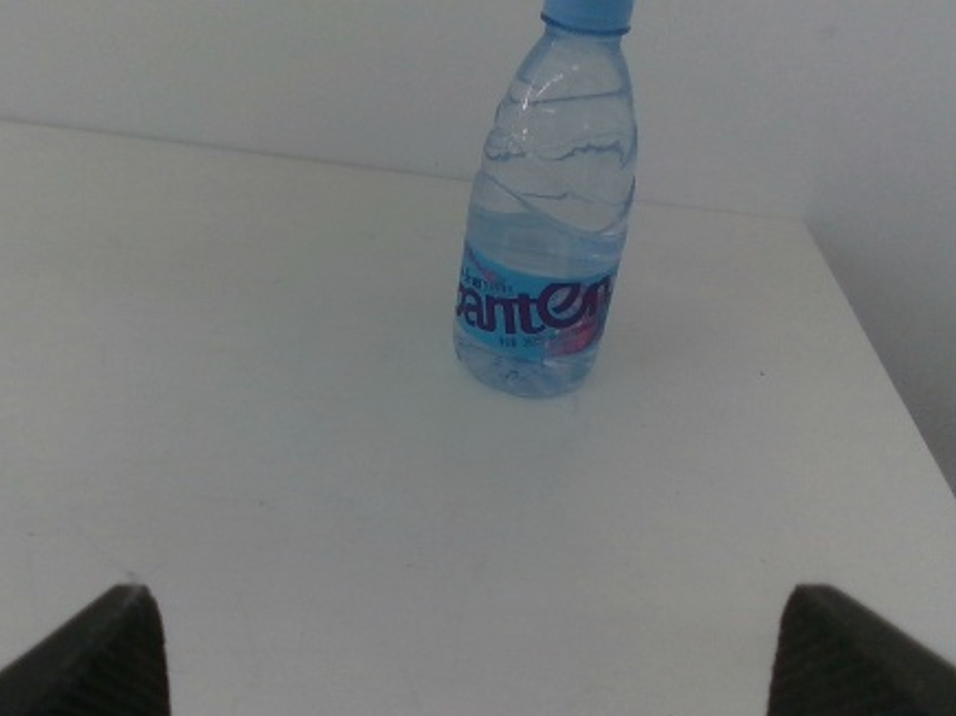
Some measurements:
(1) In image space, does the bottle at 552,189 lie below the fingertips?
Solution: No.
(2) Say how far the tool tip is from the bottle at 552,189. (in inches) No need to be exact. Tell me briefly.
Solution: Measured from the fingertips, the bottle at 552,189 is 12in away.
